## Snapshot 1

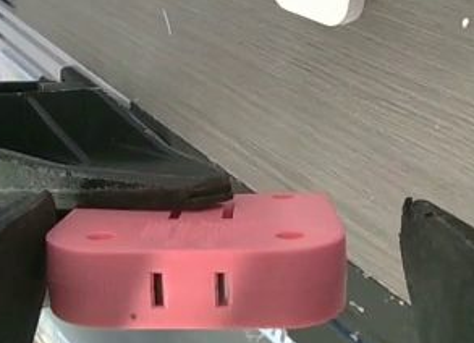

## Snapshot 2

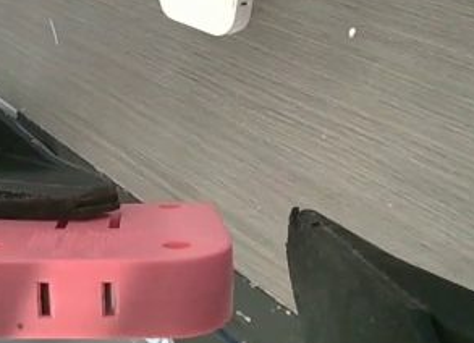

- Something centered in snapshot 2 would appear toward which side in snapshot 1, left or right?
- right
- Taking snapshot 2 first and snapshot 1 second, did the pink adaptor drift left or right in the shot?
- right
